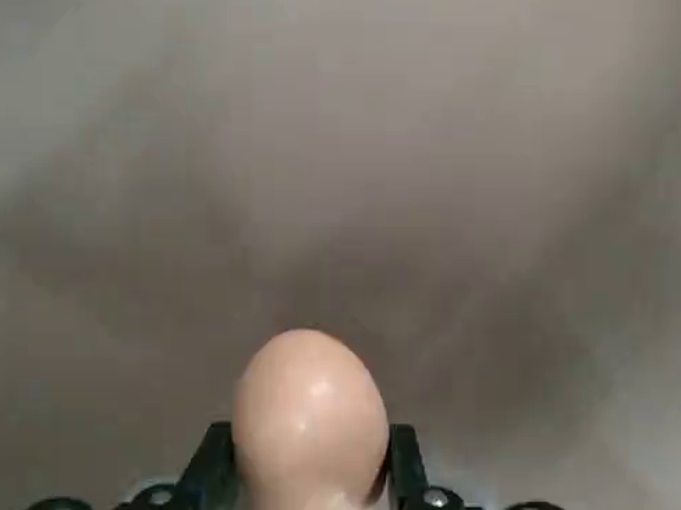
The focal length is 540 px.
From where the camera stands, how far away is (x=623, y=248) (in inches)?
9.56

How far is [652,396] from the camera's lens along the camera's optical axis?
260 mm

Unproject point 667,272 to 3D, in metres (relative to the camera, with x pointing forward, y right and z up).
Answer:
(0.254, 0.155, -0.008)

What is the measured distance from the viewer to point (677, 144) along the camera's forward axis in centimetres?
24.6

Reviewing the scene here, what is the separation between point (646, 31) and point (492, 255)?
11.9cm

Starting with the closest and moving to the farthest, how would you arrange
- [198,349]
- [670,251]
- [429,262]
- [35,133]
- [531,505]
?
[531,505], [35,133], [198,349], [429,262], [670,251]

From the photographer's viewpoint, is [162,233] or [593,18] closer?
[162,233]

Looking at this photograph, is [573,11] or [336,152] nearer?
[336,152]

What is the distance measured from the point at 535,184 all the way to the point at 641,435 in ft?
0.46

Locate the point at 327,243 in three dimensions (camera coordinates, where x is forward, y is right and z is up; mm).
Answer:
(196, -4, 4)

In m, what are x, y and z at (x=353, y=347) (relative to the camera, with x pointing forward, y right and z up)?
(0.204, 0.005, -0.035)

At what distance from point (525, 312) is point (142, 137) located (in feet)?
0.54

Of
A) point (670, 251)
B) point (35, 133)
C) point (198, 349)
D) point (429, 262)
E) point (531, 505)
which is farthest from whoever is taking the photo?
point (670, 251)

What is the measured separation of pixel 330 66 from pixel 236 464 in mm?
132

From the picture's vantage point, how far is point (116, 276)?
0.17m

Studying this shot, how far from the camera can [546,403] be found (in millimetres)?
238

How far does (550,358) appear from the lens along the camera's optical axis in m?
0.24

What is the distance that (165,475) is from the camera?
0.18 m

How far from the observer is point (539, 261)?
22.8 cm

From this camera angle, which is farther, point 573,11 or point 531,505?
point 573,11

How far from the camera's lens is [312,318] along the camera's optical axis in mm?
197

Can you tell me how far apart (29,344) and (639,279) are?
250 millimetres

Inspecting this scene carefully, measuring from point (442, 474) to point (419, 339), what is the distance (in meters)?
0.06
